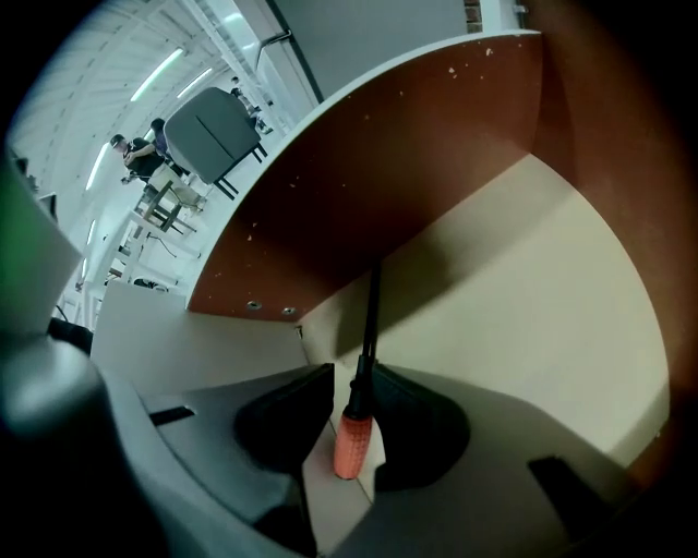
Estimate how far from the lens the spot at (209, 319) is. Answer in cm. 9.3
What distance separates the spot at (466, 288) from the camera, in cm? 9.3
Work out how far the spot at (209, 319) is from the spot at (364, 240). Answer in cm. 12.0
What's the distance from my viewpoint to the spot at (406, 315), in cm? 10.9
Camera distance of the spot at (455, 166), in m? 0.075
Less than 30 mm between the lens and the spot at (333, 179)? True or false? False.
